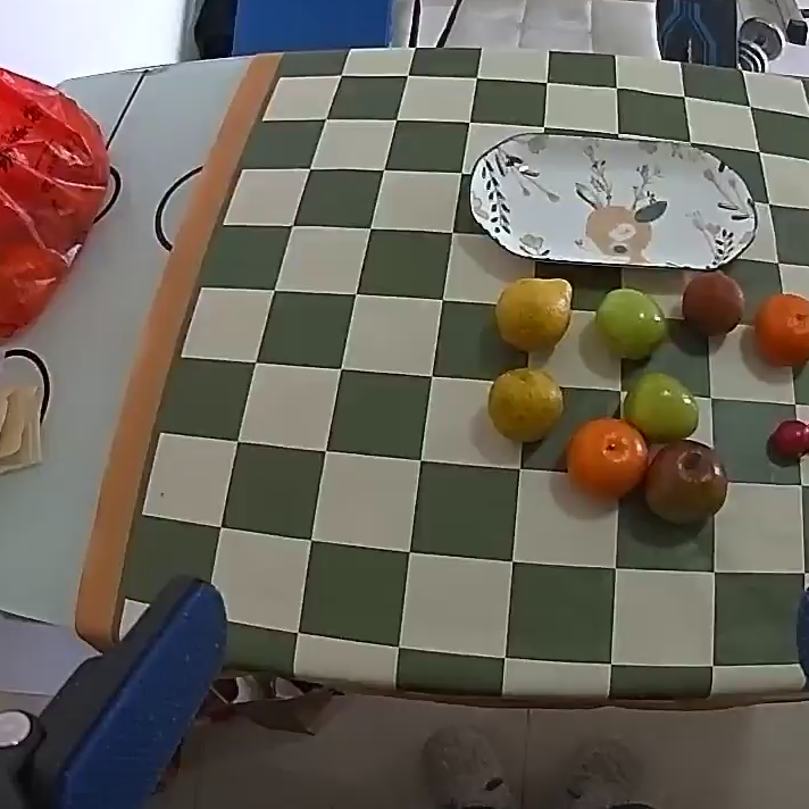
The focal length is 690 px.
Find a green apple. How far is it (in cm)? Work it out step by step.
Position in the image: (630, 324)
Edge pixels: (602, 299), (656, 349)
Size in the image = √((656 - 602)² + (349 - 299)²) = 74 px
Actual size ≈ 6.1 cm
Depth = focal length · actual size / size in the image = 690 · 6.1 / 74 = 56.9 cm
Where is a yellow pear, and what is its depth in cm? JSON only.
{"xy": [533, 313], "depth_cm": 55.5}
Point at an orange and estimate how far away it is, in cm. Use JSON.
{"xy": [789, 330], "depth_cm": 55.1}
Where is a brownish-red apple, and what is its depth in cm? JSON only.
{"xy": [715, 301], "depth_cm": 55.6}
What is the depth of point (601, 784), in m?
0.981
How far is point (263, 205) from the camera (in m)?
0.653
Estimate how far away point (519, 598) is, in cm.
49.8
